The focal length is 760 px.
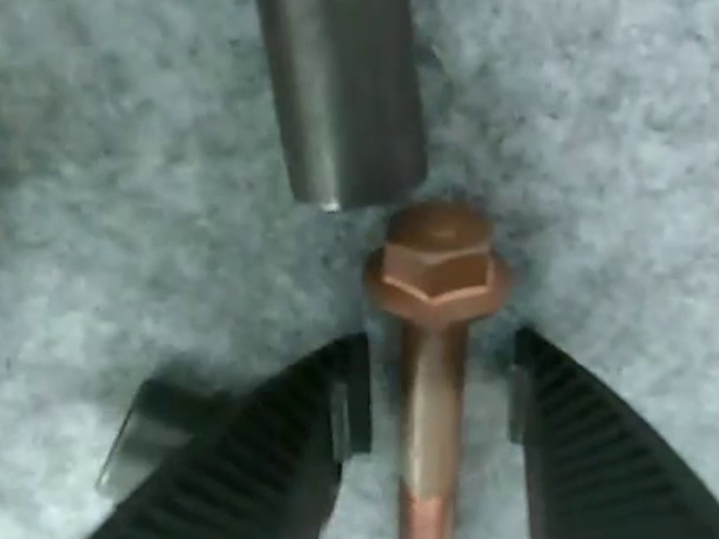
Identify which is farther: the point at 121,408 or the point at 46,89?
the point at 121,408

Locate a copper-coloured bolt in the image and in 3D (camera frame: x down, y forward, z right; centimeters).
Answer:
(435, 271), at (0.0, 9.8, 1.0)

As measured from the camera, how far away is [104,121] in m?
0.105

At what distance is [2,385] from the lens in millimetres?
127

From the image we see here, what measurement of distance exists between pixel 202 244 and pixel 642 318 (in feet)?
0.226

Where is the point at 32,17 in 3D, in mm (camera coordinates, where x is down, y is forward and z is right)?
(-32, 99, -42)

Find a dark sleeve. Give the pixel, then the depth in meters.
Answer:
(335,47), 0.084 meters

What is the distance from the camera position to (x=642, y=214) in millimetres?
109

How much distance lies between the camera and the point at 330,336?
0.121m

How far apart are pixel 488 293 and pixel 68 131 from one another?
0.061 m

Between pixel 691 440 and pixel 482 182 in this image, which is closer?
pixel 482 182

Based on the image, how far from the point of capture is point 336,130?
8.8 centimetres

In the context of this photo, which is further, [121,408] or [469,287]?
[121,408]

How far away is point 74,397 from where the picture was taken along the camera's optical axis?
12.8 cm

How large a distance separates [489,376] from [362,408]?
0.023 meters

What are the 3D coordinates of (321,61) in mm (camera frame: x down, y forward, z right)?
(-23, 85, -4)

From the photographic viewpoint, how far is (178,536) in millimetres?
89

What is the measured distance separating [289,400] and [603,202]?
0.053m

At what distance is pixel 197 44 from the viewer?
9.9 centimetres
